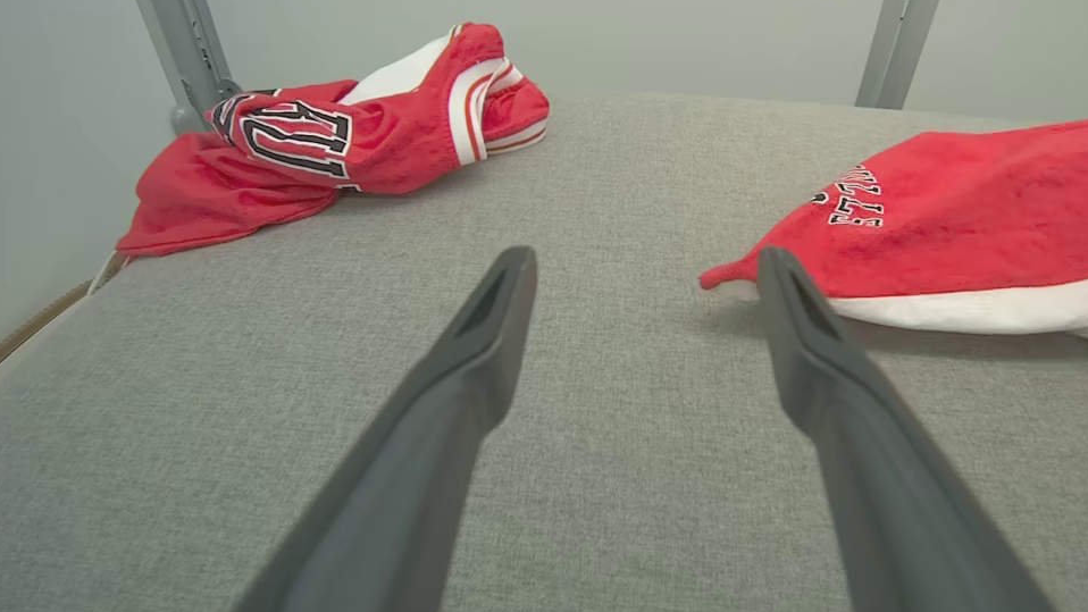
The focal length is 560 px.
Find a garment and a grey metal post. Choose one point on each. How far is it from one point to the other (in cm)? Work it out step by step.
Garment: at (384, 131), depth ≈ 32.5 cm
Grey metal post: at (161, 6), depth ≈ 70.6 cm
Offset across the image ≈ 52.9 cm
Depth offset = 70.6 − 32.5 = 38.1 cm
Total distance = √(offset across the image² + depth offset²) = √(52.9² + 38.1²) = 65.2 cm
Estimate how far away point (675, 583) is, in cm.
18.8
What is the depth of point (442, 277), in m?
0.286
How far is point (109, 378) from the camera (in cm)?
23.8
